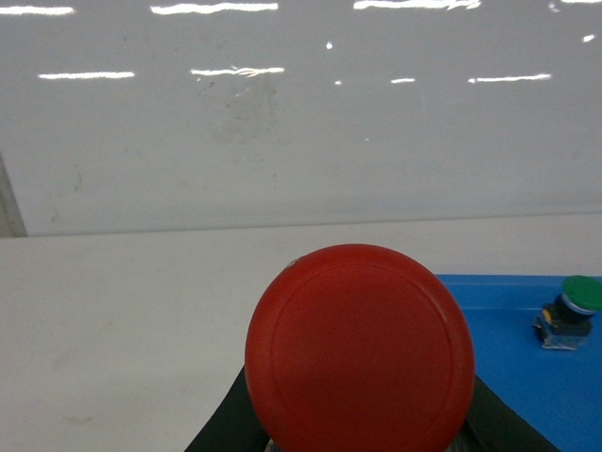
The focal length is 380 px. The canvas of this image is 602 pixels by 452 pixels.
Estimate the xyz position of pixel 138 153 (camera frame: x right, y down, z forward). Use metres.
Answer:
(-0.225, -0.109, 0.494)

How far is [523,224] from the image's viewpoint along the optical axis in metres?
0.52

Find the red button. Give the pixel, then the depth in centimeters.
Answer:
[359, 356], 6.3 centimeters

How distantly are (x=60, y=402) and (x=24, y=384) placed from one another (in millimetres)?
47

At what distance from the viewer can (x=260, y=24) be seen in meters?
0.43

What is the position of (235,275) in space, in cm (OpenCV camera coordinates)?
(-9.1, 4.7, 45.8)

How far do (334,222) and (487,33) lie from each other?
0.30 meters

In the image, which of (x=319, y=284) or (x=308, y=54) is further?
(x=308, y=54)

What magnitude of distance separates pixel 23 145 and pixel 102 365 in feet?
1.03

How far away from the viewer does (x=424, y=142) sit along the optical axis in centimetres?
50.5

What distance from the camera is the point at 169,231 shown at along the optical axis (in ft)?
1.78

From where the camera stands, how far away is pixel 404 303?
0.07 metres

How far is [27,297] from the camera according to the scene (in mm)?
441

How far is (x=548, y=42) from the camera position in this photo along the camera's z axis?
462 mm

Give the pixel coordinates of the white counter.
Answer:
(123, 312)

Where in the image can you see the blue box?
(527, 378)

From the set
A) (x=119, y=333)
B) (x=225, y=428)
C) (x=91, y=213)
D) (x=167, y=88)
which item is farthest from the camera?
(x=91, y=213)

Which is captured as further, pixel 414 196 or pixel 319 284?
pixel 414 196

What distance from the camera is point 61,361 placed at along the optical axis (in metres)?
0.38

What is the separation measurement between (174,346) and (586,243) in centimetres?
51.7
